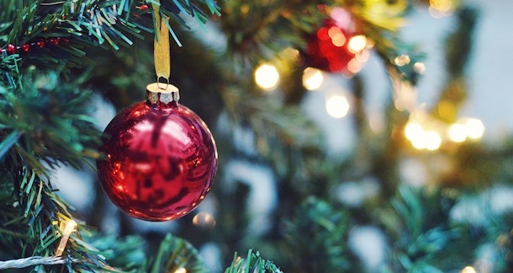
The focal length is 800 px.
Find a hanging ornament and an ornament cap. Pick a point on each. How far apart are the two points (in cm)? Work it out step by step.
Hanging ornament: at (157, 152), depth ≈ 39.3 cm
Ornament cap: at (162, 93), depth ≈ 41.3 cm
Offset in the image plane ≈ 3.0 cm
Depth offset = 41.3 − 39.3 = 2.0 cm
Straight-line distance = √(offset in the image plane² + depth offset²) = √(3.0² + 2.0²) = 3.6 cm
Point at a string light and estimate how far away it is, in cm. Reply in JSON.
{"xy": [66, 237], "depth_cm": 38.4}
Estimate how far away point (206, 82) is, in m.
0.613
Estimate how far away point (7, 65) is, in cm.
38.3
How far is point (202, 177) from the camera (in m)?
0.410
